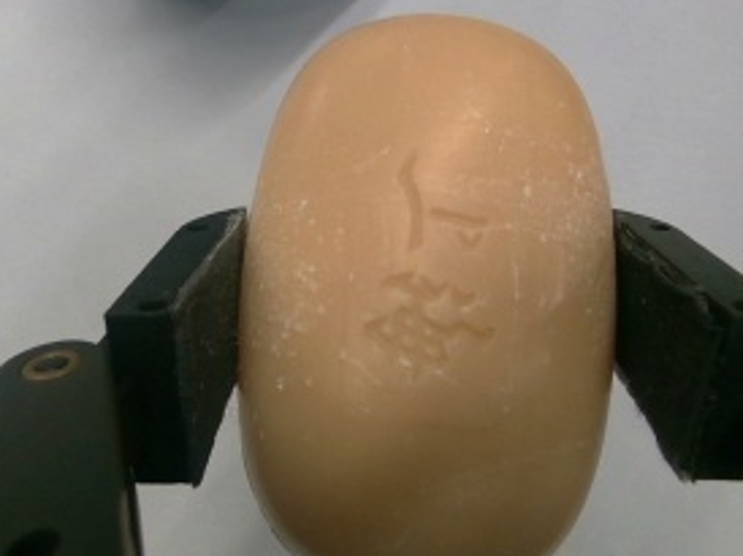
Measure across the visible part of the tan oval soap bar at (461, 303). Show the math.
True size ≈ 5.4 cm
Endpoints: (242, 296), (613, 308)
Size in the image = √((613 − 242)² + (308 − 296)²) = 371 px
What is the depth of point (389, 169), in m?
0.078
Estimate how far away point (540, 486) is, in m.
0.078
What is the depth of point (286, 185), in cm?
8.3
